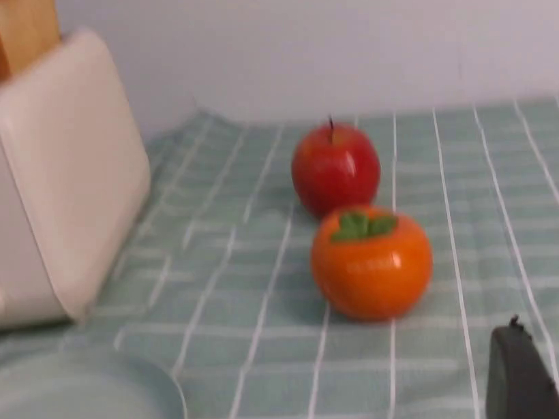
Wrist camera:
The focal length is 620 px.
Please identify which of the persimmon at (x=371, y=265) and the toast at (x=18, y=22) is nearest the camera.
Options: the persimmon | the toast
the persimmon
